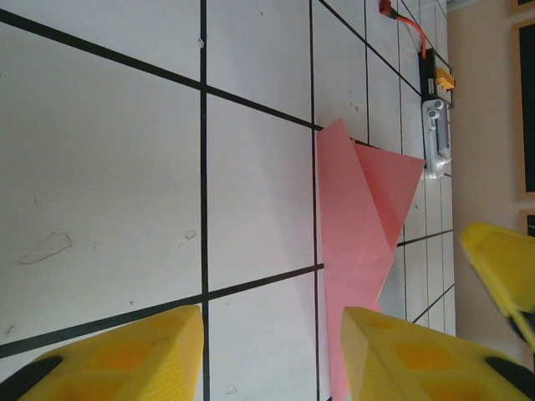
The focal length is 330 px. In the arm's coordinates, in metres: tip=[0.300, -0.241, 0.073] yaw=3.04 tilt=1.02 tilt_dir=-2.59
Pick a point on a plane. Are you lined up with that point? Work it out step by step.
Plane: pixel (359, 251)
Going straight down, the gripper lands at: (145, 295)
Error right in the image ≈ 0.148 m
Error up in the image ≈ 0.011 m
Image right, in the arm's axes = (cos(yaw), sin(yaw)) = (cos(3.04), sin(3.04)) = (-0.995, 0.101)
Image up, in the arm's axes = (-sin(yaw), cos(yaw)) = (-0.101, -0.995)
Move = error right * image right + error up * image up = 0.148 * (-0.995, 0.101) + 0.011 * (-0.101, -0.995) = (-0.148, 0.004) m
Target = tip + move = (0.300, -0.241) + (-0.148, 0.004) = (0.152, -0.237) m
Length of the move = sqrt((-0.148)^2 + 0.004^2) = 0.148 m
Lined up (within 0.02 m)? 0.148 >= 0.02, so no
